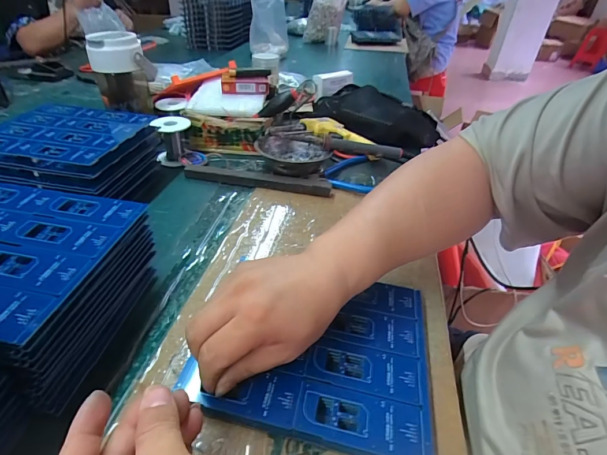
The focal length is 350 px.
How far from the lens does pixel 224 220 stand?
18.62 inches

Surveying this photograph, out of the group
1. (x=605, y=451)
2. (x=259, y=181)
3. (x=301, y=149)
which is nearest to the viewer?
(x=605, y=451)

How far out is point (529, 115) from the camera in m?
0.315

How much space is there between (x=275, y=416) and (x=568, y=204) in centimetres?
29.0

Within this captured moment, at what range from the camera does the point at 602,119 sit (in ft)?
0.870

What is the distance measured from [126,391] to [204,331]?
0.348 feet

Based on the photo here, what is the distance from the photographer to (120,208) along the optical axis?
12.98 inches

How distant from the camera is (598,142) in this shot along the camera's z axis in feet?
0.875

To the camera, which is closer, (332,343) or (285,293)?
(285,293)

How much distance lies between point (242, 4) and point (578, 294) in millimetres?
1466

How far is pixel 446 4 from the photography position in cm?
181.1

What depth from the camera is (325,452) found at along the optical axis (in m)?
0.256

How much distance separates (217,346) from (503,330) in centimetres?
27.6

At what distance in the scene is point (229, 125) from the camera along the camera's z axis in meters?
0.597

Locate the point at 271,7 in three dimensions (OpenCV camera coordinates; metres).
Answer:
(-0.106, -0.702, 1.116)

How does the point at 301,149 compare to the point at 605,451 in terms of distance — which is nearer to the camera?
the point at 605,451

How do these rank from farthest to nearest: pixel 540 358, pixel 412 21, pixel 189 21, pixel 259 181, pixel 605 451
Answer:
1. pixel 412 21
2. pixel 189 21
3. pixel 259 181
4. pixel 540 358
5. pixel 605 451

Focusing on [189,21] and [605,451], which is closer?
[605,451]

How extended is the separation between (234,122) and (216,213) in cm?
19.6

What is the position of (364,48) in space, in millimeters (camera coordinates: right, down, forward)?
(235, -706, 1395)

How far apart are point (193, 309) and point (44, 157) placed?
0.264m

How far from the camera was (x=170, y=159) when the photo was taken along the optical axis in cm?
59.5

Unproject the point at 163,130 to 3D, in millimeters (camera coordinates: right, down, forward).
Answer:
(-227, -157, 552)
